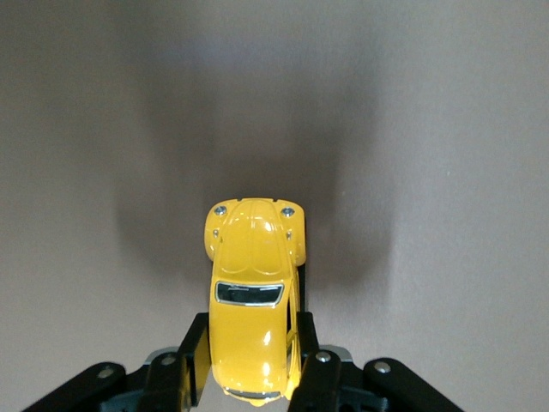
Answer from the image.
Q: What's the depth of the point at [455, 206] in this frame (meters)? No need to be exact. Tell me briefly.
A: Roughly 0.15 m.
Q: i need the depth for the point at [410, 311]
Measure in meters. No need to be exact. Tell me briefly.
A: Depth: 0.16 m.
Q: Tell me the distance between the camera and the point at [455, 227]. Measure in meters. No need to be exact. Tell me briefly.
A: Roughly 0.15 m from the viewpoint.
